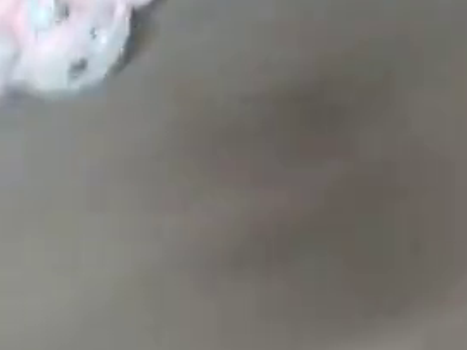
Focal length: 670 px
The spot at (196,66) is 0.0 centimetres above the floor.
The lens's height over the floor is 40.4 centimetres.
